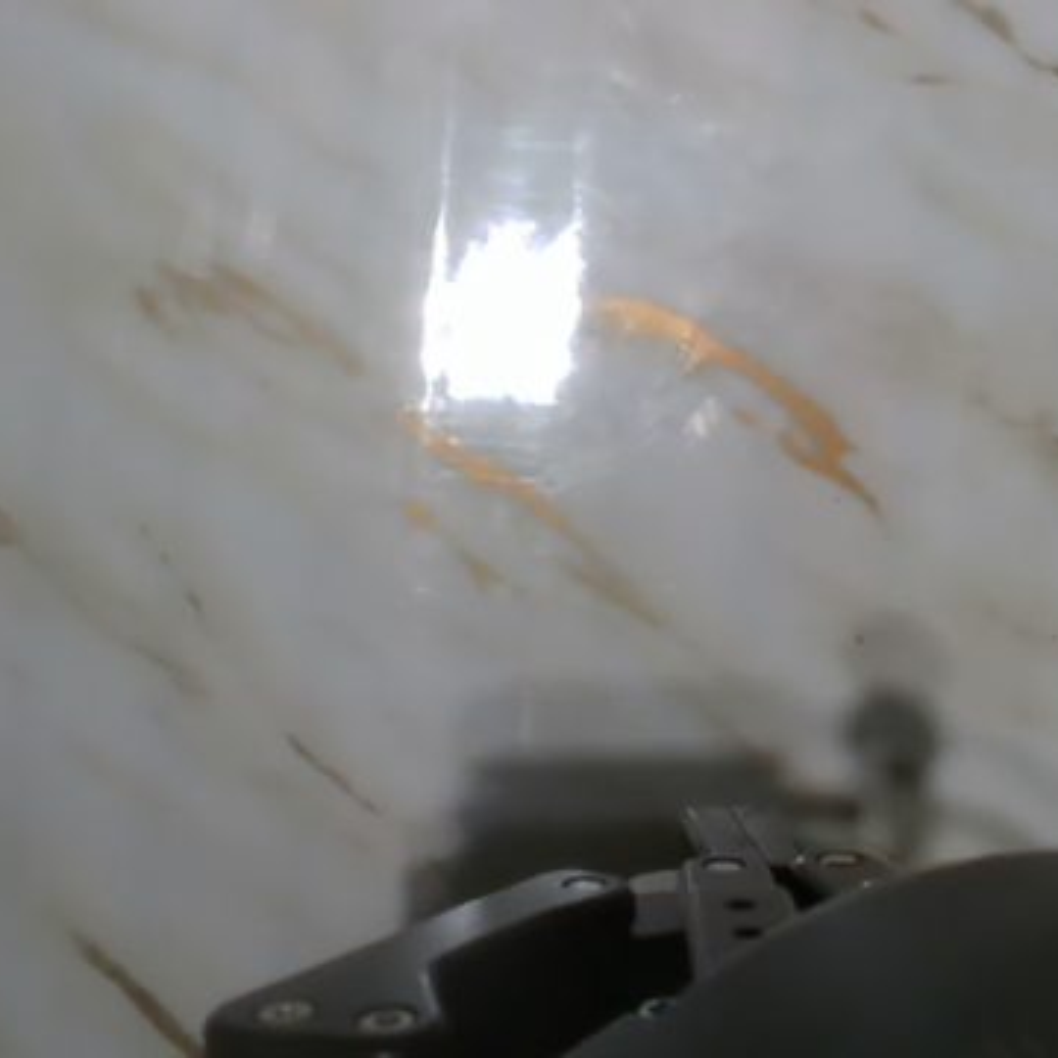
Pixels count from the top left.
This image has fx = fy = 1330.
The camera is 0.423 m above the table.
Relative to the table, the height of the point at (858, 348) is 0.000 m.
